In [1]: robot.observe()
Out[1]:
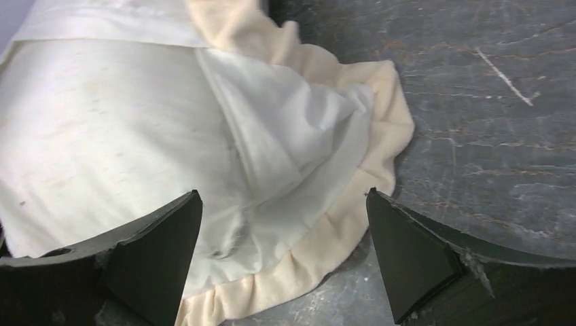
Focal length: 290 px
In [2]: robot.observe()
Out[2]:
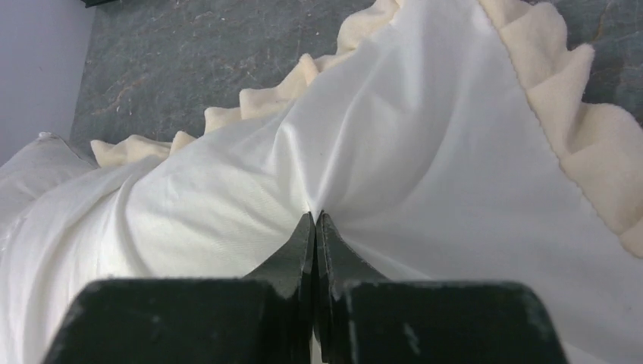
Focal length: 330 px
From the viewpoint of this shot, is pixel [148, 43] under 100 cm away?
Yes

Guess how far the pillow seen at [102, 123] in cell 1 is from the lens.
19.1 cm

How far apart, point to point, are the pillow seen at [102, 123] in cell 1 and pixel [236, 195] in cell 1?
10.0 cm

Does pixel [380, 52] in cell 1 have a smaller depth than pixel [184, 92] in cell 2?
Yes

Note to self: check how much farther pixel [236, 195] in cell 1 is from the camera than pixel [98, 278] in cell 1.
13.7 cm

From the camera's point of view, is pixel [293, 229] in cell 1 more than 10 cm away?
Yes

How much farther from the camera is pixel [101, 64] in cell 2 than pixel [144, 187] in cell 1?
41.5 cm

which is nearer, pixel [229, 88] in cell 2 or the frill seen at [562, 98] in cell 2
The frill seen at [562, 98] in cell 2

